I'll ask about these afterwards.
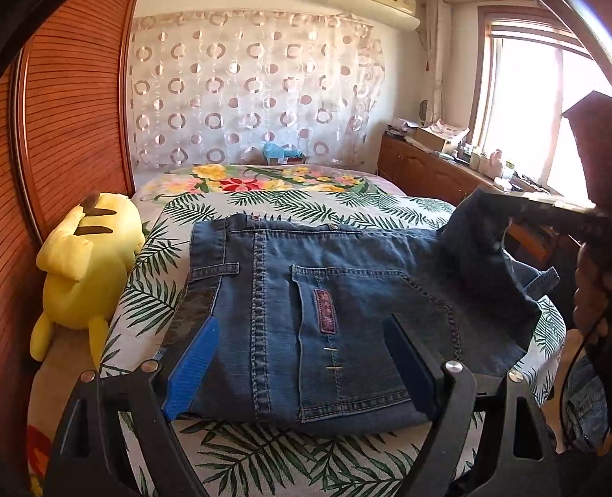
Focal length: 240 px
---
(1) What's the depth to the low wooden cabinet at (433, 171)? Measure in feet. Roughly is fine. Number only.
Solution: 5
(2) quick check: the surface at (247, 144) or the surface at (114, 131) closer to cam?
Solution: surface at (114, 131)
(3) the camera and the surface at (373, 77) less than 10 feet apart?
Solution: Yes.
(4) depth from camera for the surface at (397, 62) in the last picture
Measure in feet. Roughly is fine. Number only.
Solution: 6
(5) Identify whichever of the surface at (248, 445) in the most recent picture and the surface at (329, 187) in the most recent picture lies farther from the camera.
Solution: surface at (329, 187) in the most recent picture
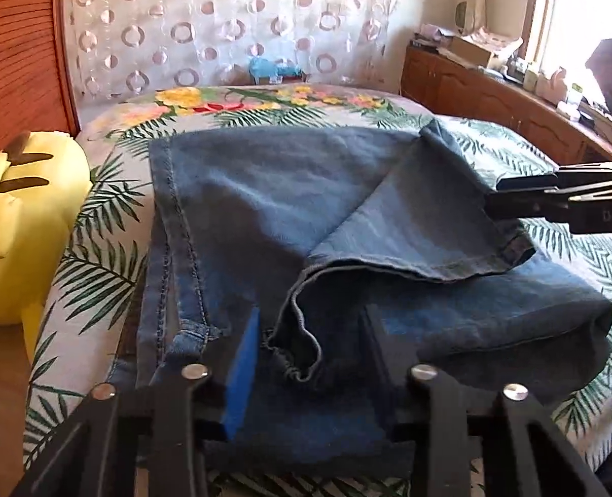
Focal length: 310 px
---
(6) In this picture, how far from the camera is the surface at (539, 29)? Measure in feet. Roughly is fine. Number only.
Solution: 4
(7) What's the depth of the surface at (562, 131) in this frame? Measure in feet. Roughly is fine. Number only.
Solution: 3
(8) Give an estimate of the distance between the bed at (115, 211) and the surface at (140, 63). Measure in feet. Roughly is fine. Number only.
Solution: 6
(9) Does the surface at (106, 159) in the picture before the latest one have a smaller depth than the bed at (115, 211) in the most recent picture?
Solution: No.
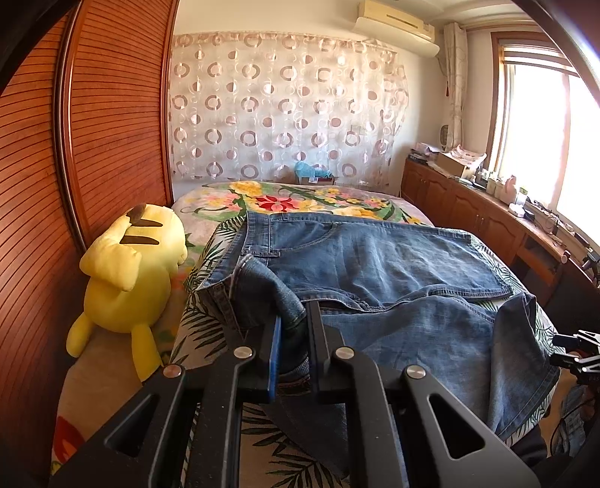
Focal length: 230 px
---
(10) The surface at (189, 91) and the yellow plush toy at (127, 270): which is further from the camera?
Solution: surface at (189, 91)
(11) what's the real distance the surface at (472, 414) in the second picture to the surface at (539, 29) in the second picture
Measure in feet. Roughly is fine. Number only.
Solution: 7
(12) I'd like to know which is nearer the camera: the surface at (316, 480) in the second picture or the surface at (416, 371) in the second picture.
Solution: surface at (416, 371) in the second picture
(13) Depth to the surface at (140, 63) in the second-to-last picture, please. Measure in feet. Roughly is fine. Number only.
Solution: 5
